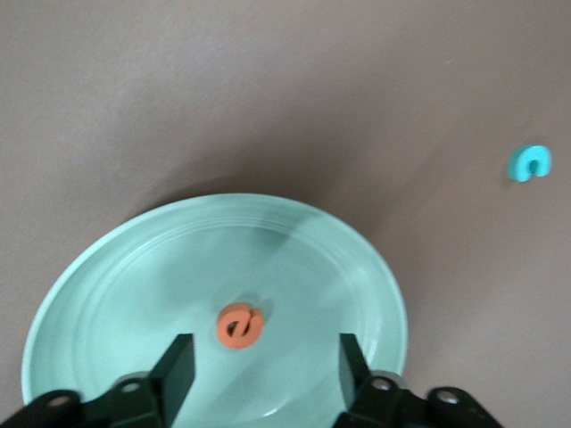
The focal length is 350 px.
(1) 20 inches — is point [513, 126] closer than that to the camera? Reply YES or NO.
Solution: YES
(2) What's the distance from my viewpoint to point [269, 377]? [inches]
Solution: ~8.3 inches
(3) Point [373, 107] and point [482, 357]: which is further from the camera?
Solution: point [482, 357]
